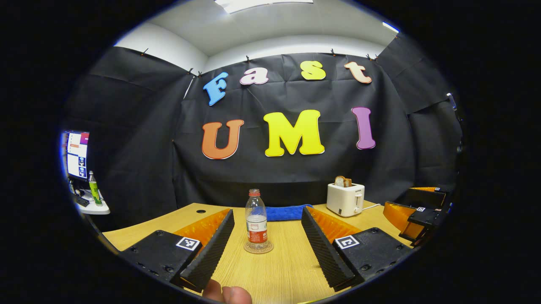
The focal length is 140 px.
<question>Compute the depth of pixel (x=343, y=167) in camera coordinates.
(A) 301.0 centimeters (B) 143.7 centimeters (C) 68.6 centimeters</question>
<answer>C</answer>
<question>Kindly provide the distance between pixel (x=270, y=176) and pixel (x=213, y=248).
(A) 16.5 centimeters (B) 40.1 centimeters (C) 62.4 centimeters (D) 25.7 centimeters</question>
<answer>C</answer>
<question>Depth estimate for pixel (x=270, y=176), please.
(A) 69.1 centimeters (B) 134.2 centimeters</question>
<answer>A</answer>
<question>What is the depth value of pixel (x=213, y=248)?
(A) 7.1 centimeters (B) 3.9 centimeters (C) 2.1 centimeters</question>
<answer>A</answer>
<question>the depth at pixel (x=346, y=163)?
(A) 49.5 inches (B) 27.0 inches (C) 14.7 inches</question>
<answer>B</answer>
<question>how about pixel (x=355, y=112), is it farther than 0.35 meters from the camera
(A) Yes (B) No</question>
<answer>A</answer>
